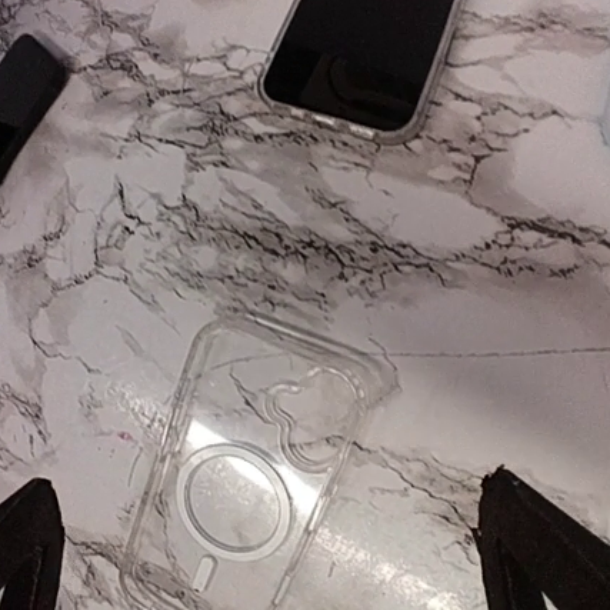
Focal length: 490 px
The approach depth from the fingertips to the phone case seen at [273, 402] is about 3.6 inches.
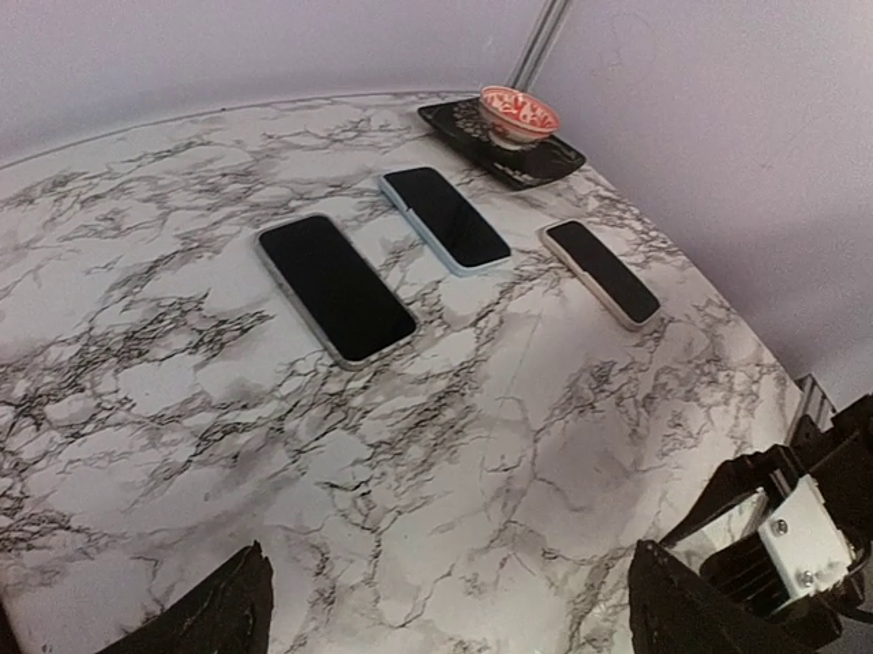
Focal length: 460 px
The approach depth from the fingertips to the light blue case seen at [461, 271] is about 13.3 inches.
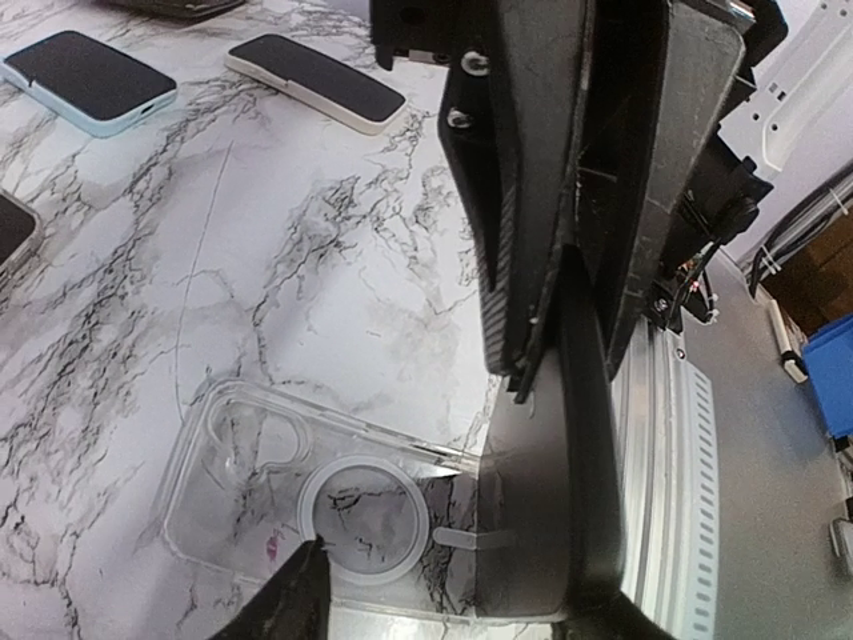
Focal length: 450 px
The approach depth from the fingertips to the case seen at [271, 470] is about 2.5 inches.
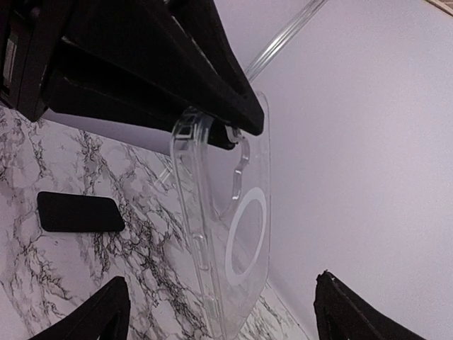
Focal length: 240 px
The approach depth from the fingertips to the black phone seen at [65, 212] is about 7.5 inches.
